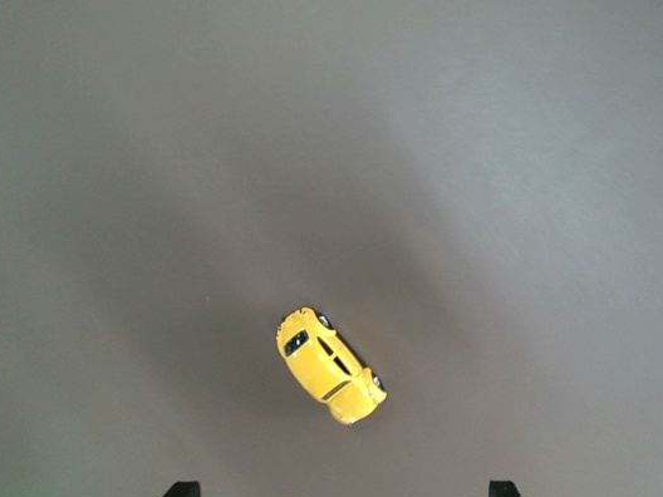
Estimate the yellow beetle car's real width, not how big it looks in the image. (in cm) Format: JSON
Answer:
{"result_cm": 4.9}
